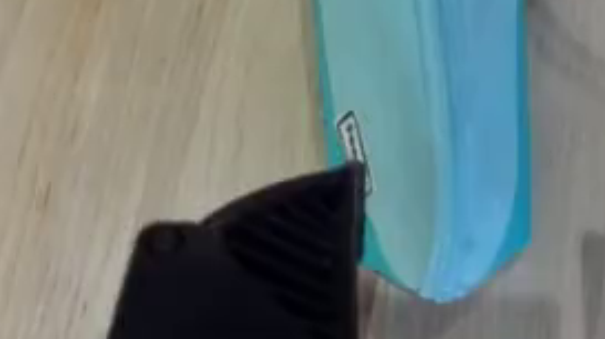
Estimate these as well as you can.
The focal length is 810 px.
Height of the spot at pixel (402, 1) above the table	8.1 cm
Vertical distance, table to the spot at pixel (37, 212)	0.0 cm
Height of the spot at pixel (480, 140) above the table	8.4 cm
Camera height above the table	32.8 cm
